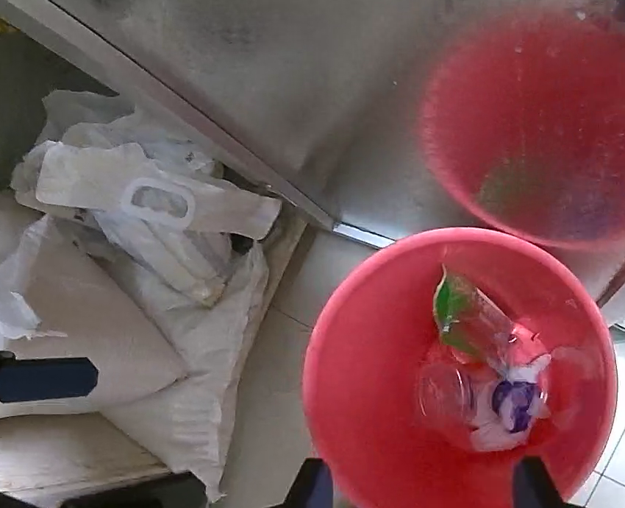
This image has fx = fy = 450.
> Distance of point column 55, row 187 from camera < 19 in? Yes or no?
Yes
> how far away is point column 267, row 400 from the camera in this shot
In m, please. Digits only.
0.520
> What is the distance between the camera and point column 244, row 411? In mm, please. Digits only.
532
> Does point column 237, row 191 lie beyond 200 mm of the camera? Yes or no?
Yes
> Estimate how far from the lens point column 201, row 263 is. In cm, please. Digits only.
45.1
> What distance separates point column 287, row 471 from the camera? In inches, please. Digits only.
19.6
